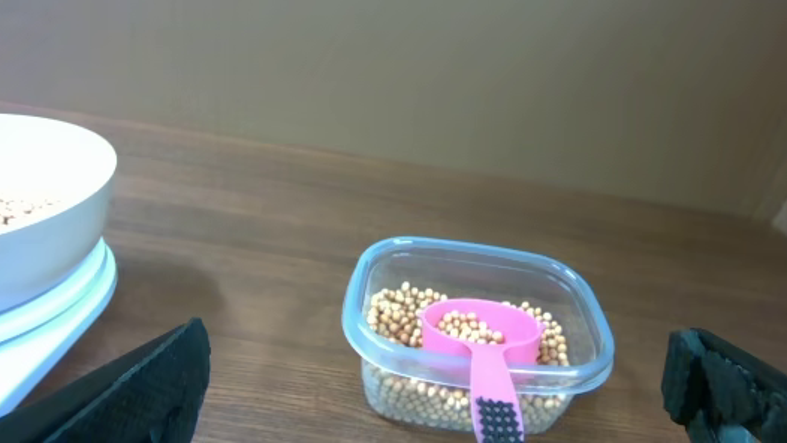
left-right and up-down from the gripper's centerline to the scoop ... Right: 21 mm, down: 107 mm
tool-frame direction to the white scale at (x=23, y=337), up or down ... Down
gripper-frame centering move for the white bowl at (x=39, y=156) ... Left: 289 mm, down: 59 mm
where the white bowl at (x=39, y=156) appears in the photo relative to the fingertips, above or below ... Above
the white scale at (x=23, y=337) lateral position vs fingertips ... Left: 237 mm
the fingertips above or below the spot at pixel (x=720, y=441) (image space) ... Above
